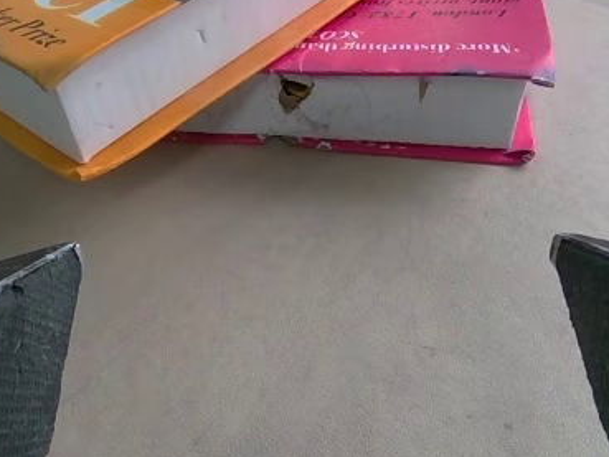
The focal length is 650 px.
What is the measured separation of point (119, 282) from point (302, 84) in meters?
0.070

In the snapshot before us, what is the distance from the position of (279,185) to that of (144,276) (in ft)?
0.149

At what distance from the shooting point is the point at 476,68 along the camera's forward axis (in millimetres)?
162

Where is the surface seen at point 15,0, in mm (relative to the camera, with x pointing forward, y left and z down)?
(145, 68, -54)

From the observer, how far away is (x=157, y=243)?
0.547 feet

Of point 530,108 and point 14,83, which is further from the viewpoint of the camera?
point 530,108

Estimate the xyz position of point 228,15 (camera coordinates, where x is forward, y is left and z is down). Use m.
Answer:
(0.150, 0.018, -0.050)

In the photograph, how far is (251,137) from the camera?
190 millimetres

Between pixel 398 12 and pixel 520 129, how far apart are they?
49 millimetres

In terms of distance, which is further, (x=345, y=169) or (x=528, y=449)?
(x=345, y=169)

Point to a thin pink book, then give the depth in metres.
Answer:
(431, 40), 0.176 metres

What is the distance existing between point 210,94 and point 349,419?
0.079m

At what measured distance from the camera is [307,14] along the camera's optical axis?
173mm

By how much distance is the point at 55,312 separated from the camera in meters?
0.089

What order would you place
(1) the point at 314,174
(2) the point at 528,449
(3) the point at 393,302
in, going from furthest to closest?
(1) the point at 314,174 → (3) the point at 393,302 → (2) the point at 528,449

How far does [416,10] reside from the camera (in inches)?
7.46

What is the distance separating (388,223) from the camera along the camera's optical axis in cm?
16.8

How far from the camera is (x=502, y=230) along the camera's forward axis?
6.46 inches
